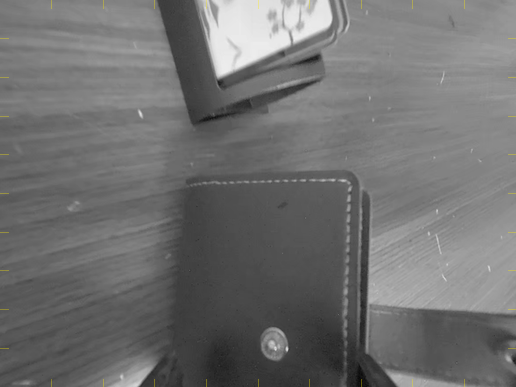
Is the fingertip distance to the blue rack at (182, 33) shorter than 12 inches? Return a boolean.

True

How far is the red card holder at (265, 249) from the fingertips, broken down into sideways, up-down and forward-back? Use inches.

Right 0.1 inches; up 1.2 inches; forward 0.9 inches.

